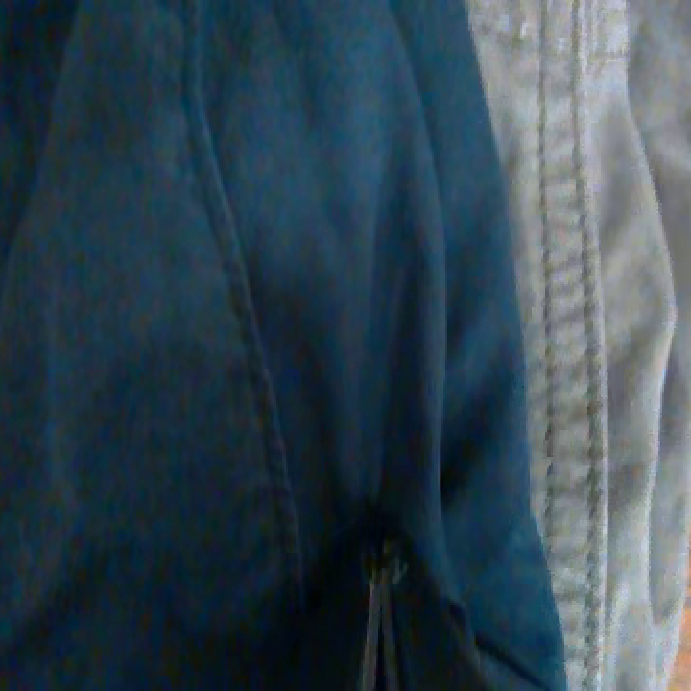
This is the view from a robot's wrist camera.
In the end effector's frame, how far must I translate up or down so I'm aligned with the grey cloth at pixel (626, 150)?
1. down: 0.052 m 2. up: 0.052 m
2

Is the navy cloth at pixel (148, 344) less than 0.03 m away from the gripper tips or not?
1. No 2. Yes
1

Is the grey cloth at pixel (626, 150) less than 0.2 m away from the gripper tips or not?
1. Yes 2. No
1

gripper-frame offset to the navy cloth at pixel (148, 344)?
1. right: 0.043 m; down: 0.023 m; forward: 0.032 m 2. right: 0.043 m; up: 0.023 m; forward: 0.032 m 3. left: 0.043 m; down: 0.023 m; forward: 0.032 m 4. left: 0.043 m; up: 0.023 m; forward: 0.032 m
4

